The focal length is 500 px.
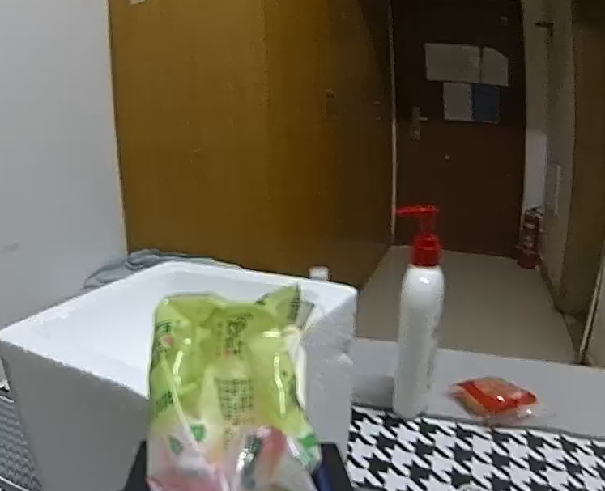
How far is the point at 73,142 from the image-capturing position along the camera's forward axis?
148.0cm

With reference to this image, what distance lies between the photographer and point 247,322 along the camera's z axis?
121mm

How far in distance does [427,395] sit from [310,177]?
5.061 ft

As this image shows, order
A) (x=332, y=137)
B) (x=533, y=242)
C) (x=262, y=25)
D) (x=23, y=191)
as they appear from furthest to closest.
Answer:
1. (x=533, y=242)
2. (x=332, y=137)
3. (x=262, y=25)
4. (x=23, y=191)

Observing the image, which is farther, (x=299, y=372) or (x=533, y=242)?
(x=533, y=242)

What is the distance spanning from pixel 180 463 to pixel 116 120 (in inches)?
70.04

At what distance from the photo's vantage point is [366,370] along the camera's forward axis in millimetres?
553

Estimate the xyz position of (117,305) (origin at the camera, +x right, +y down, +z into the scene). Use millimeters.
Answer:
(-136, 42, 346)

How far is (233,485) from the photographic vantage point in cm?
9.0

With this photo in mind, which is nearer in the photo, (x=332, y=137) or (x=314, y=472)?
(x=314, y=472)

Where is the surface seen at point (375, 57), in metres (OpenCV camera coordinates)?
(0.509, -1.275, 3.154)

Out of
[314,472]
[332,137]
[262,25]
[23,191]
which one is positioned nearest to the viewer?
[314,472]

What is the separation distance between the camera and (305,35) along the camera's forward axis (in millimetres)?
1787

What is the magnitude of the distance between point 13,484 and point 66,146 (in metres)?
1.340

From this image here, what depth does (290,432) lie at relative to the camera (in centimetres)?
10.1

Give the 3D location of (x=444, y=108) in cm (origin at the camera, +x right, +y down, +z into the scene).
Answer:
(112.2, -109.5, 370.7)

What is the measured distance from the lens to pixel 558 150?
2.980m

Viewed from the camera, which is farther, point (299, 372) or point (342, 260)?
point (342, 260)

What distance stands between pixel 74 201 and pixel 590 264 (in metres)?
2.622

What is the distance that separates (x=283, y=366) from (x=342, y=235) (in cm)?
242.3

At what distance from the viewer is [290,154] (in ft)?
5.597

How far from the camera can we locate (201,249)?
67.15 inches

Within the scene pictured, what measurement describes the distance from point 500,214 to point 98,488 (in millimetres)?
3914
